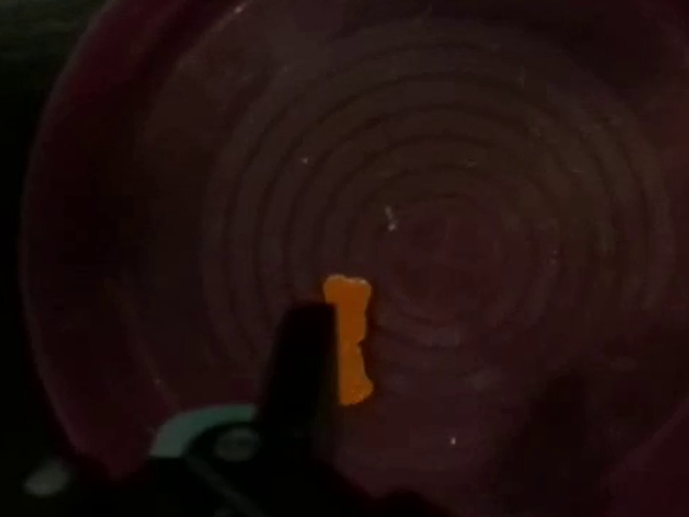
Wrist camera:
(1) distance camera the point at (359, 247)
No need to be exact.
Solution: The depth is 250 mm.
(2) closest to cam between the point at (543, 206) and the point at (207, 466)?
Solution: The point at (207, 466) sits closer.
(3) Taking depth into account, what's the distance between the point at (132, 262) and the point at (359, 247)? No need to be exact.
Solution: I'd say 53 mm.
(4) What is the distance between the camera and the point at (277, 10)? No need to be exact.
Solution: Looks like 235 mm.
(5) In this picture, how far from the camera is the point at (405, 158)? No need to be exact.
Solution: 244 mm from the camera.
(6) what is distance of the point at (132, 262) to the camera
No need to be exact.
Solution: 251 mm or so.
